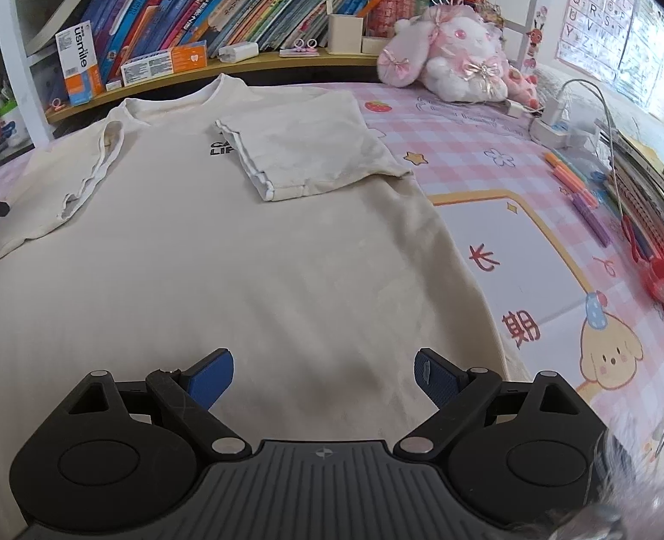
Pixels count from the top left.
Report the depth value at the curved wooden shelf @ column 264, row 65. (in cm) Just the number. -> 42.9
Estimate the real-world distance between the spot at column 299, row 433 and the curved wooden shelf @ column 264, row 65. (in cm) Just the number. -> 50.5
distance camera the T-shirt @ column 246, row 257
(in cm) Just the number. -> 21.6
Which sits in front relative to the camera, the spot at column 299, row 433 or the spot at column 87, row 205? -> spot at column 299, row 433
Give me the depth of the spot at column 364, row 427. (in cm) Just the number. -> 15.0
At what distance from the camera does the spot at column 162, row 347 appear (cm)? Just the number. -> 16.9
From the T-shirt @ column 246, row 257, how far is the spot at column 336, row 82 (cm)? Just the number. -> 38.6
